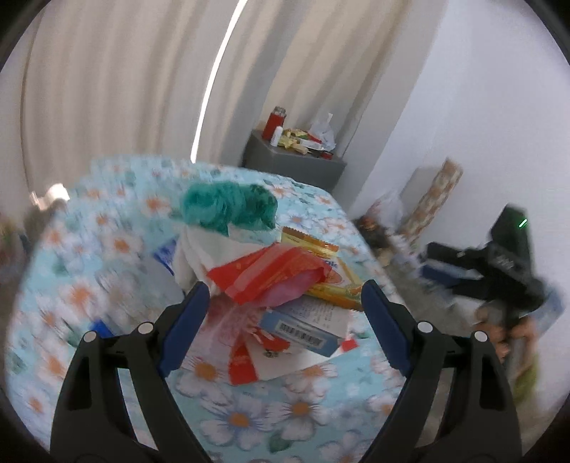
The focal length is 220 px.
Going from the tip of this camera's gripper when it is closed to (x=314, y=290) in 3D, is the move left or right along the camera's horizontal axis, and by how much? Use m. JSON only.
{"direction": "right", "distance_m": 0.025}

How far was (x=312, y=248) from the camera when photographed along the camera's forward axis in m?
0.265

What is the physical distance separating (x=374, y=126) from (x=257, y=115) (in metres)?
0.758

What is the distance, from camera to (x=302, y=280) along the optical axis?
0.171 metres

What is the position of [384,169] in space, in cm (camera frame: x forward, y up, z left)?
(134.1, 38.6, -66.2)

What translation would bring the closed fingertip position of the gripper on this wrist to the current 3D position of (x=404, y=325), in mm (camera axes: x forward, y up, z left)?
(-55, -6, -50)

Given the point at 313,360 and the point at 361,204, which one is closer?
the point at 313,360

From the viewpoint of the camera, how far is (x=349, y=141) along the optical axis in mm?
1415

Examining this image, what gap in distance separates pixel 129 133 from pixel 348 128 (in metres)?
1.379

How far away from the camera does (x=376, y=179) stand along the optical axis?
1.381 m

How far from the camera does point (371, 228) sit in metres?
1.394

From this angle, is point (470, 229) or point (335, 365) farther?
point (470, 229)

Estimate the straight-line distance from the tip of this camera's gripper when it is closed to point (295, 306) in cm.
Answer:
5.9

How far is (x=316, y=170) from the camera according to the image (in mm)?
1198

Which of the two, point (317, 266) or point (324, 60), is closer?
point (317, 266)

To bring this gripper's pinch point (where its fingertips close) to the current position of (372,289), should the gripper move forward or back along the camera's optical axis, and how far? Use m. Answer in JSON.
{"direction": "back", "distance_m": 0.029}

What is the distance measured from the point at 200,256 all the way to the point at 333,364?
0.645 feet

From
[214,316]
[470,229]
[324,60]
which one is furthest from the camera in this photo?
[470,229]

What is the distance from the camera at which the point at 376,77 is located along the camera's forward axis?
115.3 centimetres

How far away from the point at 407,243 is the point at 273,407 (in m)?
1.600

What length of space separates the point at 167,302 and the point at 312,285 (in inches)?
6.30

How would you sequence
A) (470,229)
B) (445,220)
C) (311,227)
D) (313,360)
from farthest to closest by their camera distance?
(445,220) > (470,229) > (311,227) > (313,360)

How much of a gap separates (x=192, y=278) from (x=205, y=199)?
0.076 meters

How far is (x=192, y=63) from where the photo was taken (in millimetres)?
719

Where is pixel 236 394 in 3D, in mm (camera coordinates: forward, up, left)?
(162, -161, 48)

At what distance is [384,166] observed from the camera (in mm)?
1322

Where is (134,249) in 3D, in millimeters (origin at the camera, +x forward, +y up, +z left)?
(238, -29, 199)
